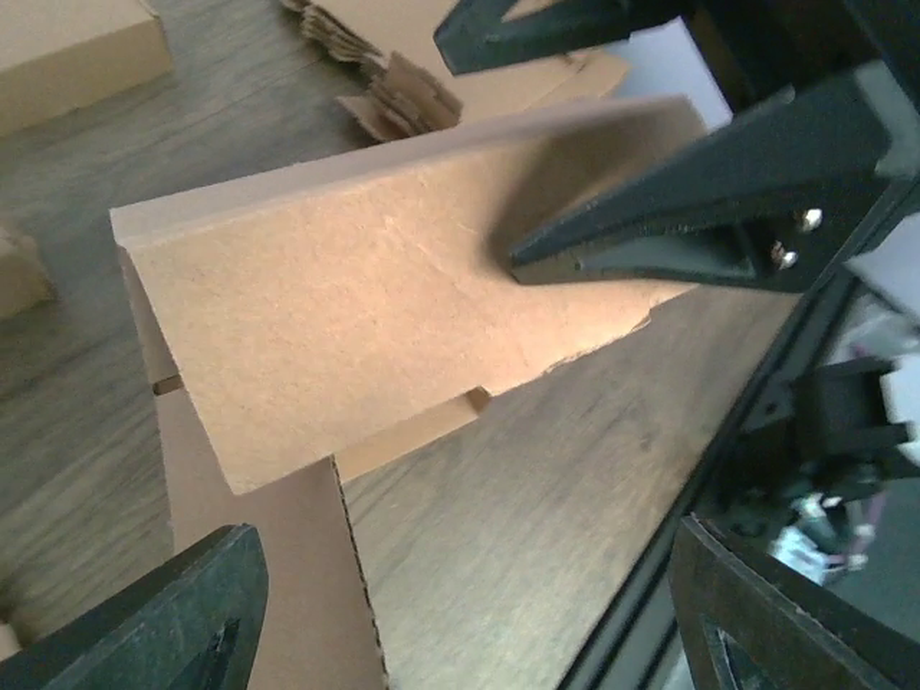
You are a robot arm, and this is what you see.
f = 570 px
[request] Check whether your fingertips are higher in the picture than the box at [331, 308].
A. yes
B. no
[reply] B
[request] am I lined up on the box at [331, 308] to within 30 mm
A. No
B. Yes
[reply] A
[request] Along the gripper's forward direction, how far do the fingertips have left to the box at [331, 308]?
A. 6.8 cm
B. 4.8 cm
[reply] B
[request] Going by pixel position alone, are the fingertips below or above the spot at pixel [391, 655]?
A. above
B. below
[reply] A
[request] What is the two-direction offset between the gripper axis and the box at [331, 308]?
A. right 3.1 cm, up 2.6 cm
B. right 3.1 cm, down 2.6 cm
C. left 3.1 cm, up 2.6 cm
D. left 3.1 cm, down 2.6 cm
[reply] C
